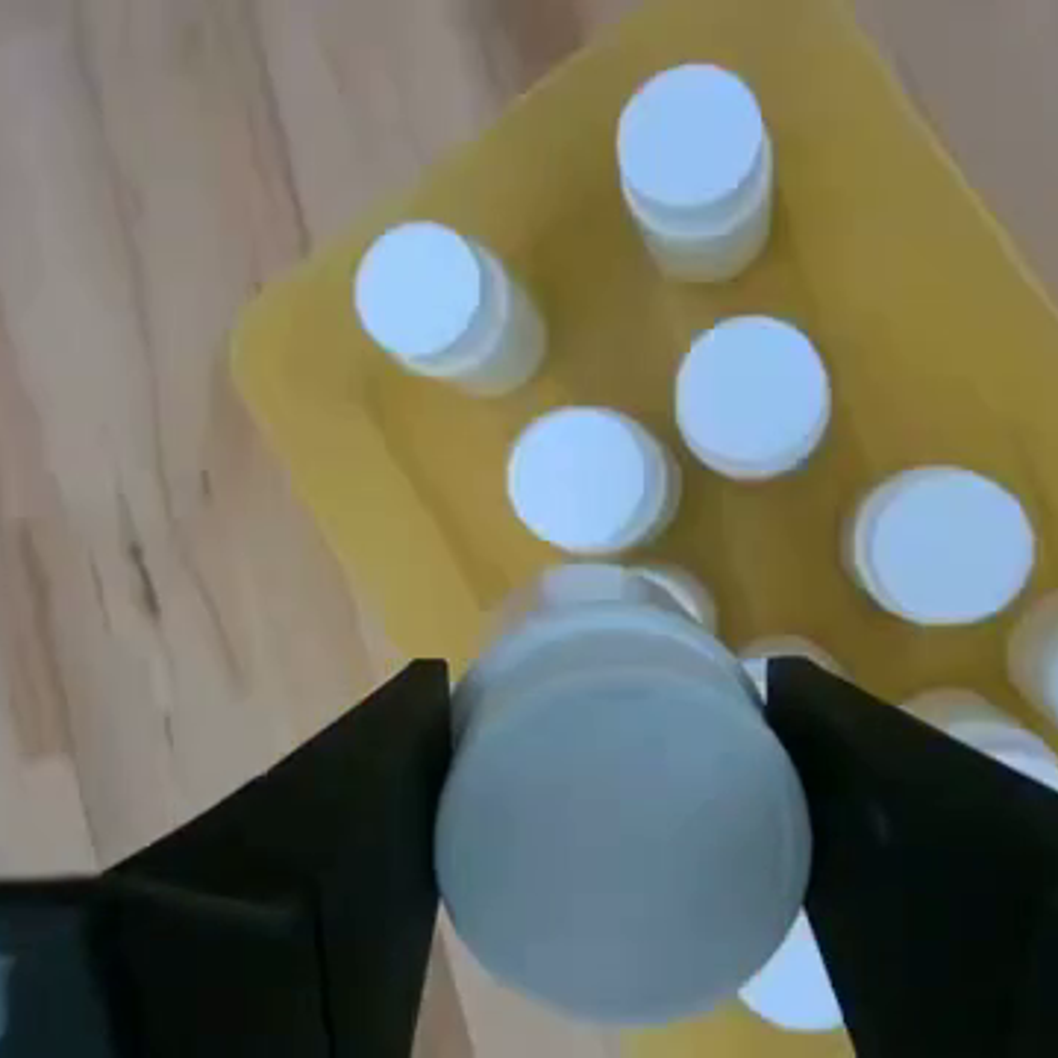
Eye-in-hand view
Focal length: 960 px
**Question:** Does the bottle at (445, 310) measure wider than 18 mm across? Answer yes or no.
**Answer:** Yes.

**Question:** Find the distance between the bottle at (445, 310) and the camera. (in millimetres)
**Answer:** 251

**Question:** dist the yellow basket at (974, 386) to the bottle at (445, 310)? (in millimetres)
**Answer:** 161

